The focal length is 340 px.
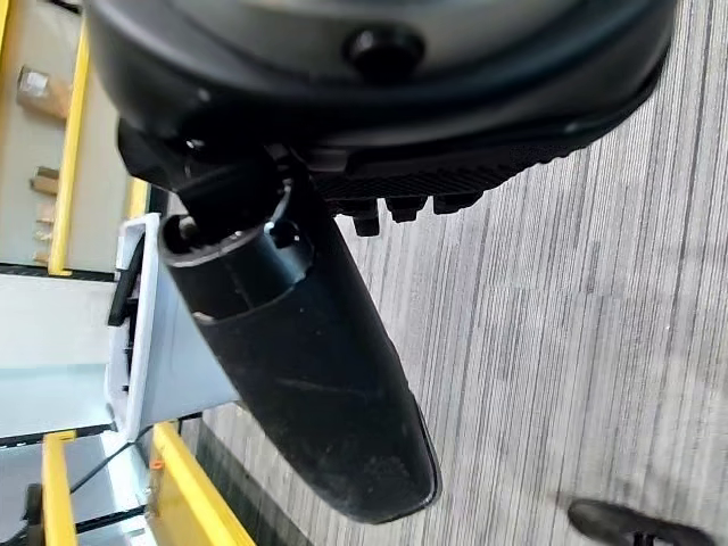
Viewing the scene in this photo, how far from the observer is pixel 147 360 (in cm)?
72.1

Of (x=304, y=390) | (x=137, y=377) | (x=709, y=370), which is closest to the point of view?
(x=304, y=390)

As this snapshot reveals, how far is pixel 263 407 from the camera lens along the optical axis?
7.9cm

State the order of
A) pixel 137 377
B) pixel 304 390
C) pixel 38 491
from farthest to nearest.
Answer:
1. pixel 38 491
2. pixel 137 377
3. pixel 304 390

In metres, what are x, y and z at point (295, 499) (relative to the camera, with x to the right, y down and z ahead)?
(-0.232, 0.754, 1.194)

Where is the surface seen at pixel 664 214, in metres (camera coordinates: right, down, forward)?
(0.458, -0.104, 0.513)

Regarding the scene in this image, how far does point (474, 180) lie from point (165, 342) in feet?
2.946

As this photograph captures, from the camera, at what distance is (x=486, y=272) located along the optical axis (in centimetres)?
72.3

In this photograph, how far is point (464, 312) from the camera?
75.4 centimetres

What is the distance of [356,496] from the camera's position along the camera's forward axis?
0.317 feet

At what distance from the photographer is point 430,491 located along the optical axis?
0.338 feet

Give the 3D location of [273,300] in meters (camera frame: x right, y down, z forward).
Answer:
(-0.017, 0.003, 0.067)

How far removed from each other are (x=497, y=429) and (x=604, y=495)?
0.187 metres

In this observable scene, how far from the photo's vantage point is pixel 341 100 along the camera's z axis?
2.00 inches

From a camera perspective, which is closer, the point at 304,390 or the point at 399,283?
the point at 304,390

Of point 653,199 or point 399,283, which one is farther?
point 399,283

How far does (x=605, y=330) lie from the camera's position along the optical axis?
55.3cm

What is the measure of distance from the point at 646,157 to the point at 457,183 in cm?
65.3

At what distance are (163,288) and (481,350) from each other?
0.726 meters

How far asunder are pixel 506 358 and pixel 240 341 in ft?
2.266

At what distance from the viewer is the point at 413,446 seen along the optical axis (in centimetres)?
9.6

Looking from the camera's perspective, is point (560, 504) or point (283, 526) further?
point (283, 526)

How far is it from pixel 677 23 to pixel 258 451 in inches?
67.58
